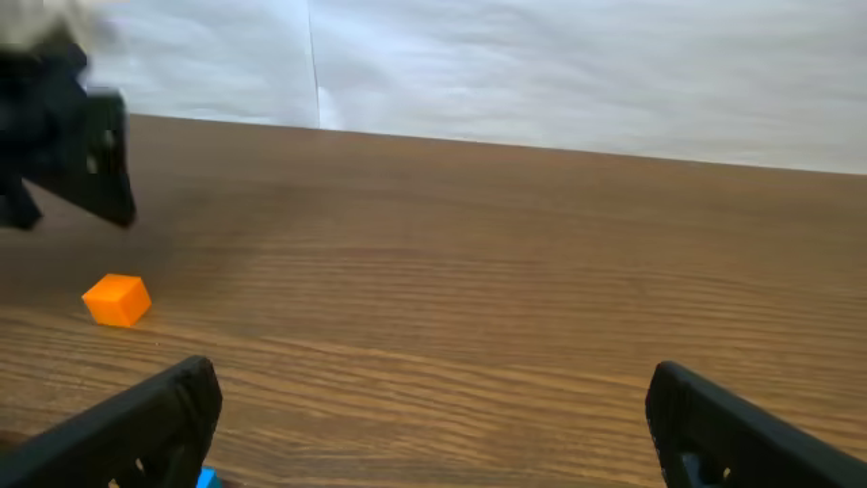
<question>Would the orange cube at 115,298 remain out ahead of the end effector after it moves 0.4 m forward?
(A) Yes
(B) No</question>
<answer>(B) No</answer>
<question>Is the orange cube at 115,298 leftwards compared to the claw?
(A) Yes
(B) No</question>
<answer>(A) Yes</answer>
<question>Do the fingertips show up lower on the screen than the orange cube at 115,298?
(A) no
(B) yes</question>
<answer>(B) yes</answer>
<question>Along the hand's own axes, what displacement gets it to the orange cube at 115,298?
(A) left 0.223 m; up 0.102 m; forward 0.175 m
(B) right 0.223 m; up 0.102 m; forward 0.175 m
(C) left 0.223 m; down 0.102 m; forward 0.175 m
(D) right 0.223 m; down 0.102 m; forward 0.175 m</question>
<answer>(C) left 0.223 m; down 0.102 m; forward 0.175 m</answer>
